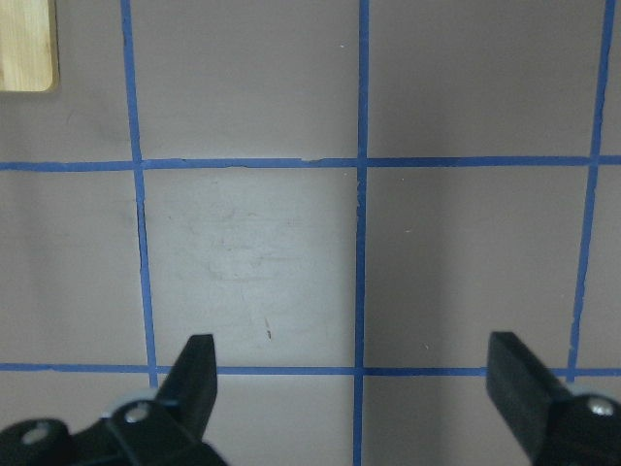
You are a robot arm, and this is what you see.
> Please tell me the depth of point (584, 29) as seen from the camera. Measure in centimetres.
approximately 44.1 cm
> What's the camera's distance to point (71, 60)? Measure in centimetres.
approximately 46.1 cm
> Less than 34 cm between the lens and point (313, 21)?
no
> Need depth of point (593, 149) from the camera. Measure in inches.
approximately 18.2 in
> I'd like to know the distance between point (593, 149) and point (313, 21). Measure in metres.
approximately 0.311 m
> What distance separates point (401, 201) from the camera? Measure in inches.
approximately 18.9 in
